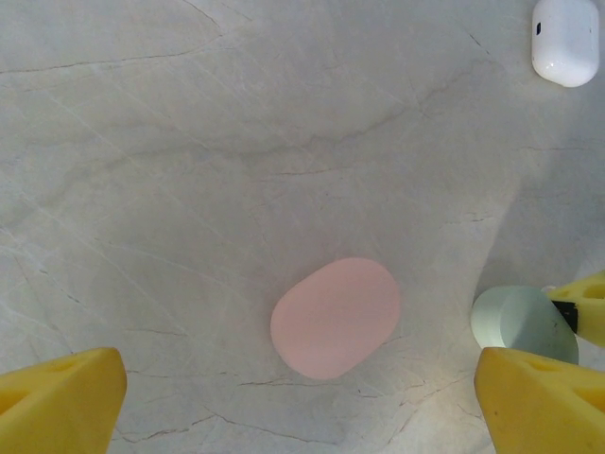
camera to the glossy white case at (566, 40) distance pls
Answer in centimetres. 22.9 centimetres
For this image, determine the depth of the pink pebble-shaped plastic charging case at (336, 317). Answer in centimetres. 15.5 centimetres
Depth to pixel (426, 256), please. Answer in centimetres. 20.1 centimetres
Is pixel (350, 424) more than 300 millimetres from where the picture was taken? no
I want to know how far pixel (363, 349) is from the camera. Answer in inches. 6.2 inches
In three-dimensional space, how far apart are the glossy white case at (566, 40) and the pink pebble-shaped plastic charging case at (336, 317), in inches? 9.0 inches
